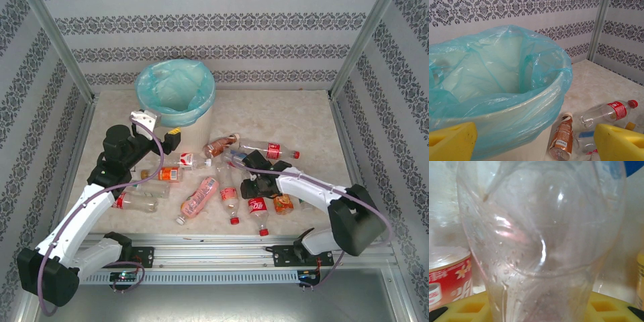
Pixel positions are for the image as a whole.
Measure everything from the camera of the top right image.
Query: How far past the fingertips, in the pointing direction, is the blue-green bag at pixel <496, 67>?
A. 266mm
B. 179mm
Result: A
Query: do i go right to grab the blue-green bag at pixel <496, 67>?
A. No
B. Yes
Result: A
